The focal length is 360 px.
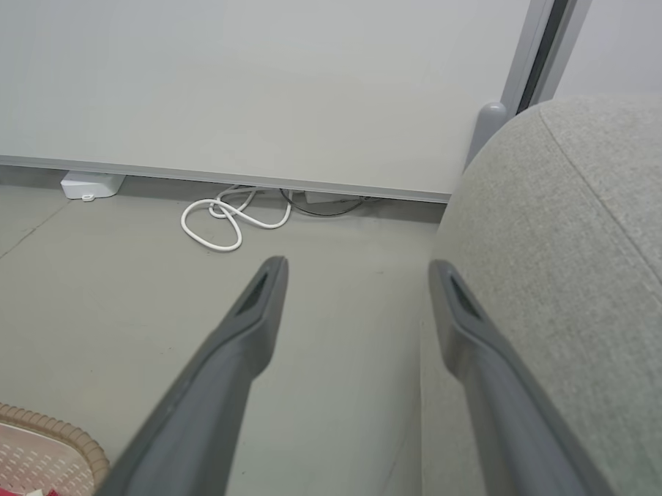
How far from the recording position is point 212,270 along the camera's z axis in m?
0.586

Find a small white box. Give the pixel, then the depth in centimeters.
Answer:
(89,183), 71.4 centimeters

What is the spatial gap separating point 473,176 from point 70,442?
34.3cm

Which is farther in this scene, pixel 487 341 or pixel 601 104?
pixel 601 104

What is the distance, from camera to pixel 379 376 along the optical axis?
449 mm

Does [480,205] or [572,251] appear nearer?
[572,251]

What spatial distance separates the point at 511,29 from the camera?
1.474 feet

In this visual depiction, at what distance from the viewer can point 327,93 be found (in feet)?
1.770

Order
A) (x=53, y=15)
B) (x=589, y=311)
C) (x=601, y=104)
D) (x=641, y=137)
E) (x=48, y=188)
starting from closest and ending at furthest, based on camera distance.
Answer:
(x=589, y=311) < (x=641, y=137) < (x=601, y=104) < (x=53, y=15) < (x=48, y=188)

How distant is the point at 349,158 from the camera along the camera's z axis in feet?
1.987

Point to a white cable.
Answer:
[229, 219]

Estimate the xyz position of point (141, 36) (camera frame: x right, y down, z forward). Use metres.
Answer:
(-0.268, -0.300, 0.522)

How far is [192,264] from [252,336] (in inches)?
21.83

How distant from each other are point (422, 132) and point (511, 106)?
0.446 ft

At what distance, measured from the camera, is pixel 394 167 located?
60.8 centimetres

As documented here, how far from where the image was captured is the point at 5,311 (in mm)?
520

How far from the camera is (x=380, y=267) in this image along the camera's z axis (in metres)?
0.598

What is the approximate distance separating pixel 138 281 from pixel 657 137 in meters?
0.620

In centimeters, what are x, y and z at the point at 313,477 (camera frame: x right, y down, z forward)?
(-1.8, 23.7, 36.6)
